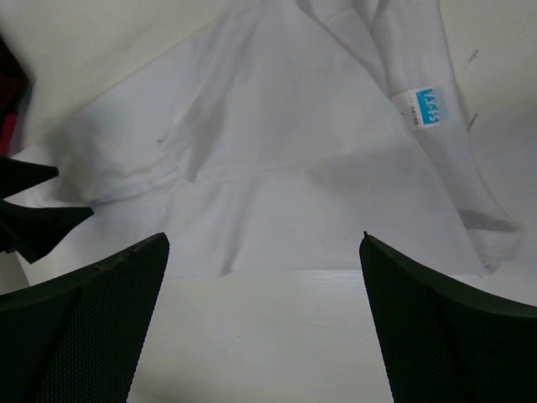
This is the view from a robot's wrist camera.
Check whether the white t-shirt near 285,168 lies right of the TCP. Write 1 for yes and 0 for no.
1
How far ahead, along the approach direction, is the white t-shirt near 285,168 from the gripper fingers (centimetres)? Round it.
11
